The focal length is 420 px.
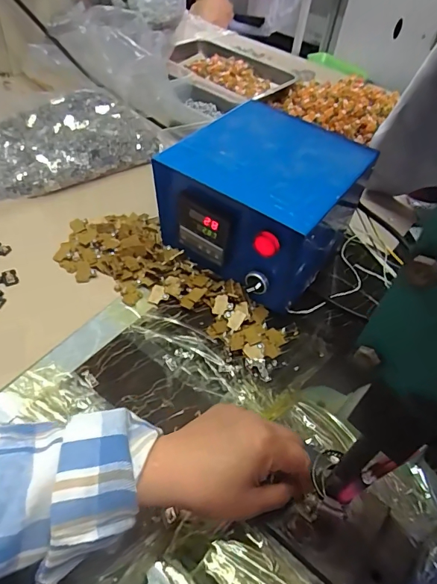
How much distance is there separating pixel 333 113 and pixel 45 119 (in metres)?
0.512

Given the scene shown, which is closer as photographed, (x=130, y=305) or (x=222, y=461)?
(x=222, y=461)

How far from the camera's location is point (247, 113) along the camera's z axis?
51.1 cm

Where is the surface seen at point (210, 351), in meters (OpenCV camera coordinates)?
(-0.009, 0.066, 0.470)

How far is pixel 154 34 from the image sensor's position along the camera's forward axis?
0.743 m

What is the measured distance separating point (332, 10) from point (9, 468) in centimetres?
287.6

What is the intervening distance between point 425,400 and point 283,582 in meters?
0.211

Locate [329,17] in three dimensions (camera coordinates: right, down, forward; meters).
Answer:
(0.641, -1.587, 2.433)

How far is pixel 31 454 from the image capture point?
0.272 metres

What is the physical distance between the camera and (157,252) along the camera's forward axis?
0.533 meters

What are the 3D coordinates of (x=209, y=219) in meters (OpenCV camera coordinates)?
(-0.009, -0.080, 0.461)

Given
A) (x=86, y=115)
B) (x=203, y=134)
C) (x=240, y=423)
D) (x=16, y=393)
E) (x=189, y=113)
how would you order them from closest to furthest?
(x=240, y=423), (x=16, y=393), (x=203, y=134), (x=86, y=115), (x=189, y=113)

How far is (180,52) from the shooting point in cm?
94.4

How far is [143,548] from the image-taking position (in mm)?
336

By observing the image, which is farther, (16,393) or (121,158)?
(121,158)

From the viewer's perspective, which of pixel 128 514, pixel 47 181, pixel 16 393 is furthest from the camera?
pixel 47 181

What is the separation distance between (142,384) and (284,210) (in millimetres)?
227

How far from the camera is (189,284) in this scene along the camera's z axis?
51.2 cm

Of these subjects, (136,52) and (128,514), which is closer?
(128,514)

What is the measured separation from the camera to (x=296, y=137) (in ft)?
1.634

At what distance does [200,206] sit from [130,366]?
0.190 m

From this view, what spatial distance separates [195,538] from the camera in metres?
0.315

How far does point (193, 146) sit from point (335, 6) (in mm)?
2492
